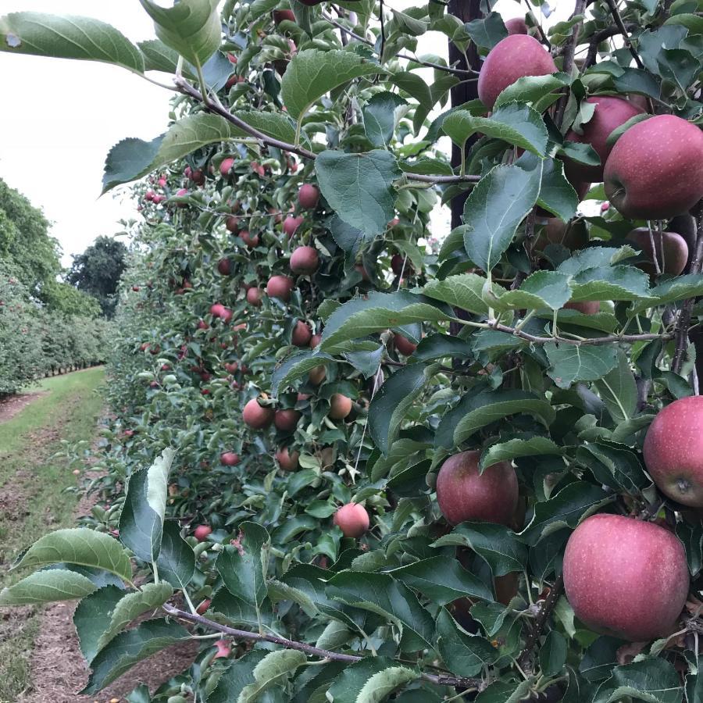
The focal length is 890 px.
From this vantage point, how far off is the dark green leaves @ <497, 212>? ~59.7 cm.
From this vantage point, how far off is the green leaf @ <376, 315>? ~57.1 cm.
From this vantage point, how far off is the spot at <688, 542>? ~58.5 cm.
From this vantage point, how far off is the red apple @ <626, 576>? ~55.8 cm.
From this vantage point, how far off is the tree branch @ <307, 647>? ~66.1 cm.
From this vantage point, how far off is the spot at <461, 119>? ~63.5 cm.
